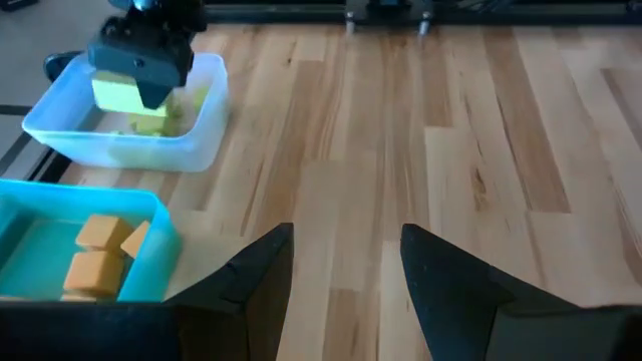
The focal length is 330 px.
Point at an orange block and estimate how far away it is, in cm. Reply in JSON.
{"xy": [94, 274], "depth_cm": 27.0}
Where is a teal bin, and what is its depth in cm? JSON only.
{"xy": [45, 210], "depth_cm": 32.5}
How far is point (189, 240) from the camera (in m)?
0.32
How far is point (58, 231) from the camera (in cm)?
33.0
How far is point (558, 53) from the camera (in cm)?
43.0
